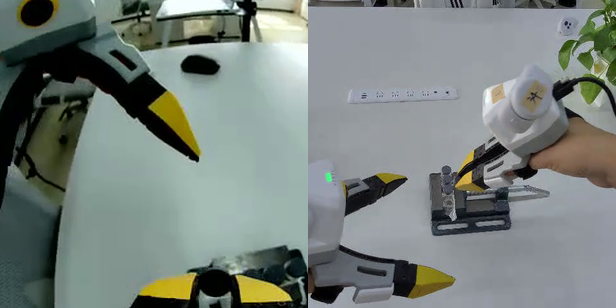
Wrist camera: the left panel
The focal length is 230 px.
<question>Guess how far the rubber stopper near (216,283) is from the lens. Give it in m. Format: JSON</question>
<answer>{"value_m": 0.100}</answer>
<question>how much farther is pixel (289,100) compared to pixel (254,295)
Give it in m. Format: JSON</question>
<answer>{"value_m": 0.340}</answer>
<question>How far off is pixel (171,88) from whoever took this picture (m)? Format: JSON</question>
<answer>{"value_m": 0.498}</answer>
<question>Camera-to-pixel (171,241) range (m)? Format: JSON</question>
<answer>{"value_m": 0.267}</answer>
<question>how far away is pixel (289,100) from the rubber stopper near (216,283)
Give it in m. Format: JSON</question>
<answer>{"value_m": 0.435}</answer>
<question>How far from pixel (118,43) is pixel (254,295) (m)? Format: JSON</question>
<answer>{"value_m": 0.180}</answer>
